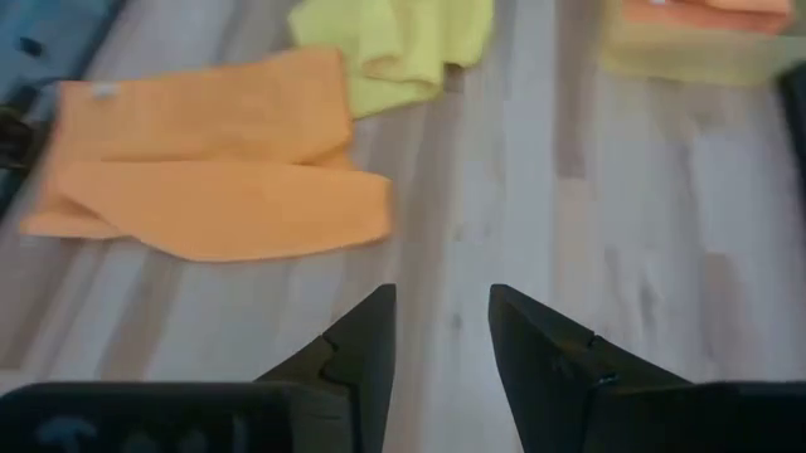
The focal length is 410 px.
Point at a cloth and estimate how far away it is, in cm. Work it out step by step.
Pixel: (199, 165)
Endpoints: (41, 188), (348, 145)
Size in the image = sqrt((348 - 41)**2 + (188 - 145)**2) = 310 px
True size ~ 27.7 cm
Distance from the camera = focal length * true size / size in the image = 410 * 27.7 / 310 = 36.6 cm
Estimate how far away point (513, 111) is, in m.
0.413
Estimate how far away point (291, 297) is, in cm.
34.4
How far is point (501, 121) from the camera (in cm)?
40.8
